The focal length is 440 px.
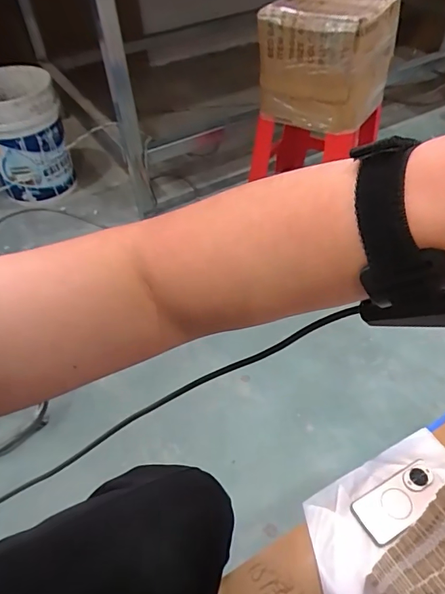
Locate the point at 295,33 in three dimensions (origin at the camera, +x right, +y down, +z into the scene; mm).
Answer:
(178, -644, 1139)

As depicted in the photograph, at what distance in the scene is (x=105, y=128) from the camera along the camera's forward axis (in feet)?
5.014

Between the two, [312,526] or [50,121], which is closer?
[312,526]

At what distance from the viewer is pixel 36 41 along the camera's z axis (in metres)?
2.009

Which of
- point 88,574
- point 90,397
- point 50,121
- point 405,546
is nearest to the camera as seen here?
point 88,574

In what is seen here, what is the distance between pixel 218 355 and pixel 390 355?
1.539ft

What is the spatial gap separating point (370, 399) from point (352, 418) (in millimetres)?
90

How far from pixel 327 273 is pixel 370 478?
0.694m

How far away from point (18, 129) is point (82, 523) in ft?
4.491

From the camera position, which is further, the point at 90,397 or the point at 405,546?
the point at 90,397

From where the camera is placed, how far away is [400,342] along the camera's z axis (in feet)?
4.001

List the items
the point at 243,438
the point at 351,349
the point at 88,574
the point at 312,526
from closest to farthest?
the point at 88,574, the point at 312,526, the point at 243,438, the point at 351,349

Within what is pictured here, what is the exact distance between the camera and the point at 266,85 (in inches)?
50.89

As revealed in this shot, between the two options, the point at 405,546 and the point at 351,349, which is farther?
the point at 351,349

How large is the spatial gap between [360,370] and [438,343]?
0.237 metres

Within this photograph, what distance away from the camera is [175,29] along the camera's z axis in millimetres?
2295

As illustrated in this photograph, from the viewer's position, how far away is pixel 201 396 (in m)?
1.059

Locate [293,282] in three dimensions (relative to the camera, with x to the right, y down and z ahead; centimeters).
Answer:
(3.5, -0.7, 21.9)

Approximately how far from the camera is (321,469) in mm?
933

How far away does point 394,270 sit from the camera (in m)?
0.190

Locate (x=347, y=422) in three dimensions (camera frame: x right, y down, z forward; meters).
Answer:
(0.288, 0.289, 1.007)

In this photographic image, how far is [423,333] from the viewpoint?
4.027ft

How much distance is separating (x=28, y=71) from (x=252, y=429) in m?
1.433
